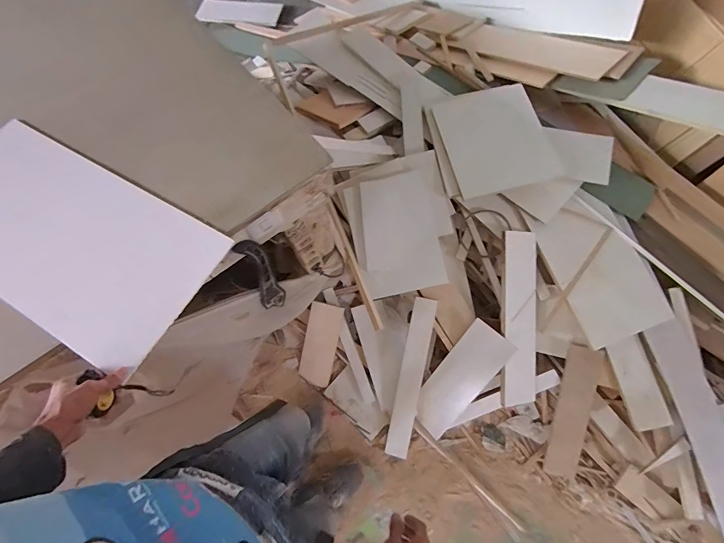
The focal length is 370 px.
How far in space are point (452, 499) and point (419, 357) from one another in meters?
0.464

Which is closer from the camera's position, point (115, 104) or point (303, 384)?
point (115, 104)

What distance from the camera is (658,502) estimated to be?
1141 millimetres

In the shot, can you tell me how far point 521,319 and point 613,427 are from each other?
1.533 ft

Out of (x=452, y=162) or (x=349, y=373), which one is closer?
(x=452, y=162)

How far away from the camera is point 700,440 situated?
44.47 inches

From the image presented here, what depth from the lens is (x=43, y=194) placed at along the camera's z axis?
2.513 ft

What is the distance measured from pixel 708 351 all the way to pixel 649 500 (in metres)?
0.590

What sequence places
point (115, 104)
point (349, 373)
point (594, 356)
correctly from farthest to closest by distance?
point (349, 373) > point (594, 356) > point (115, 104)

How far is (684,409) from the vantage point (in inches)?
45.70

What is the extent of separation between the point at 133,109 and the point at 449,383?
1.207m

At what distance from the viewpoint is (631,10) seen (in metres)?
1.191

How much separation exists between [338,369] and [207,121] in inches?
35.28

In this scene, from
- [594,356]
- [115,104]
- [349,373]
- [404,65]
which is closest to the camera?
[115,104]

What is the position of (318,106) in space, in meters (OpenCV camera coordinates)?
(-0.169, -0.643, 1.437)

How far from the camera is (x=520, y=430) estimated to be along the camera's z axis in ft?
4.114

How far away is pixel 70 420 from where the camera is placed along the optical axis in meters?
0.517

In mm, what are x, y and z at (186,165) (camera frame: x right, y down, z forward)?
(-504, -302, 1058)

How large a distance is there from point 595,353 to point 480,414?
40.7 centimetres

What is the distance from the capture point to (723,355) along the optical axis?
1.321 m

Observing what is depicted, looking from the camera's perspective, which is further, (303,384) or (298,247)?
(303,384)

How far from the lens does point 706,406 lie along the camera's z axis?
44.85 inches

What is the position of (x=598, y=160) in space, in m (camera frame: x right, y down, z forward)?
(0.759, -0.358, 1.187)
